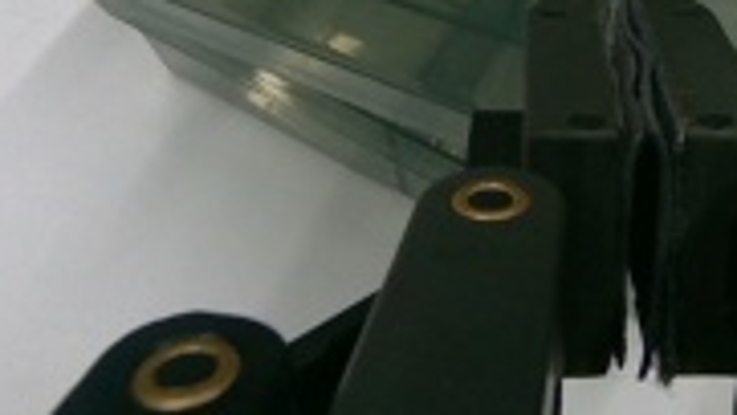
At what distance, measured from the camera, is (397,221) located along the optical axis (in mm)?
190

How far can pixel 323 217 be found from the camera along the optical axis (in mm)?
192

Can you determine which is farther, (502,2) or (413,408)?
(502,2)

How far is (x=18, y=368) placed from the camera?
0.19 m

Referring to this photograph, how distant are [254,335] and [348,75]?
8.7cm

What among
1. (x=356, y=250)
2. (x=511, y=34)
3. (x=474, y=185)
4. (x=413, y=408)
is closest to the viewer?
(x=413, y=408)

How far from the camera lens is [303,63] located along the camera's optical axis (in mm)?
153

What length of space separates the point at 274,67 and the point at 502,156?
6.9 cm

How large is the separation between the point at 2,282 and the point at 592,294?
5.66 inches

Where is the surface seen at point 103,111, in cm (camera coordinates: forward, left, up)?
(20.5, 5.6, 2.1)

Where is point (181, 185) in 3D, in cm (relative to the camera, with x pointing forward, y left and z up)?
(19.8, 3.8, 0.5)

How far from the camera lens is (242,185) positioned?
0.20 m

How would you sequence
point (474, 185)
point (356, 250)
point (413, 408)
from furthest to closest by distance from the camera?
1. point (356, 250)
2. point (474, 185)
3. point (413, 408)

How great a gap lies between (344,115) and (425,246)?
0.08 m

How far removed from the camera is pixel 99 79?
20.8 cm

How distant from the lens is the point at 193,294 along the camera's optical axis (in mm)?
190

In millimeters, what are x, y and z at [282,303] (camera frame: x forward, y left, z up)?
(187, 16, -19)

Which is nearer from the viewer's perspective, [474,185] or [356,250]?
[474,185]

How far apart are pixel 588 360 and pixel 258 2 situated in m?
0.10

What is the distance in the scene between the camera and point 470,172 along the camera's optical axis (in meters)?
0.08

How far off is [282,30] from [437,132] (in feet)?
0.11

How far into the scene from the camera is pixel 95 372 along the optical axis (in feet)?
0.23

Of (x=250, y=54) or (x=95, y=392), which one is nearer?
(x=95, y=392)
